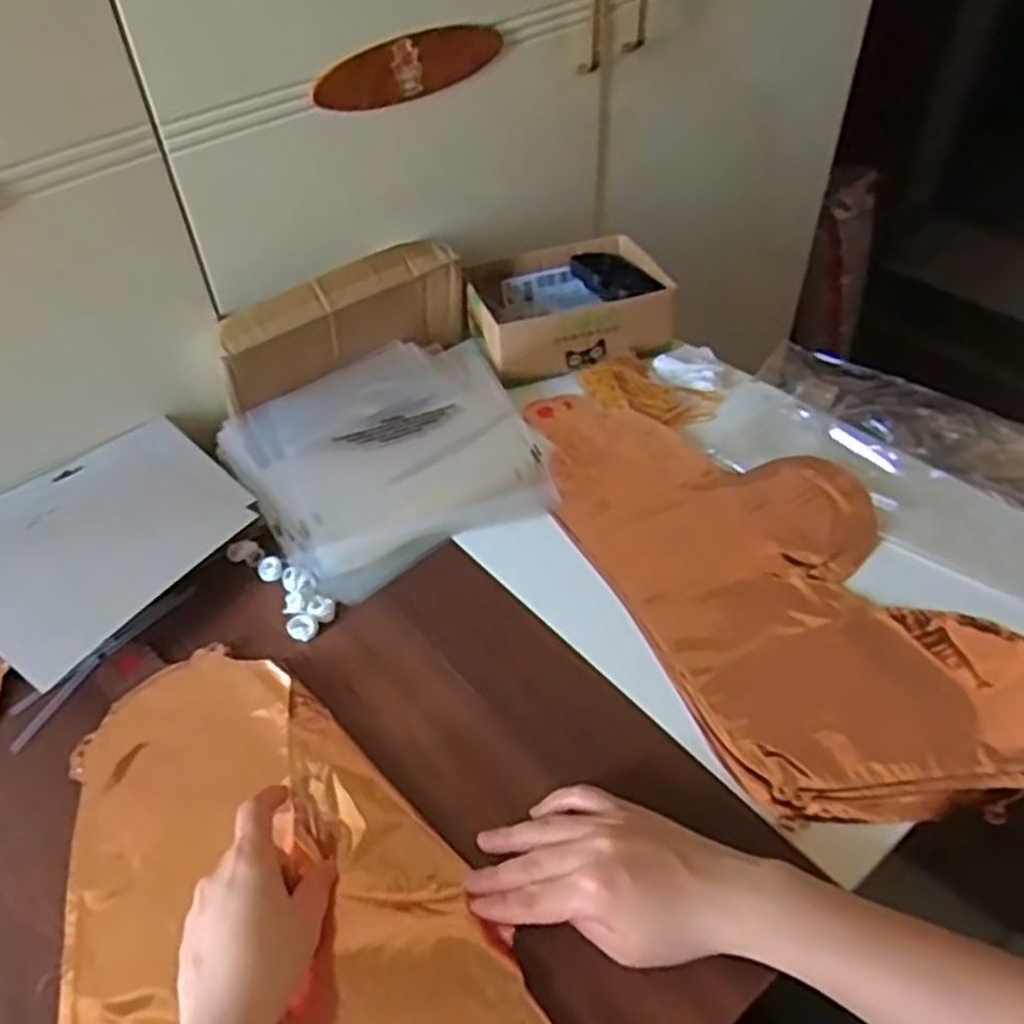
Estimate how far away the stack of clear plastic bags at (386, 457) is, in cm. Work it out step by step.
Edge pixels: (268, 525), (517, 407)
Physical span ≈ 24.0 cm
Apparent span = √((517 - 268)² + (525 - 407)²) = 276 px
Focal length ≈ 790 px
Distance = focal length × physical span / apparent span = 790 × 24.0 / 276 = 68.7 cm
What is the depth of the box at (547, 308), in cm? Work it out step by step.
Edge pixels: (471, 333), (676, 284)
Physical span ≈ 21.4 cm
Apparent span = √((676 - 471)² + (333 - 284)²) = 211 px
Distance = focal length × physical span / apparent span = 790 × 21.4 / 211 = 80.1 cm
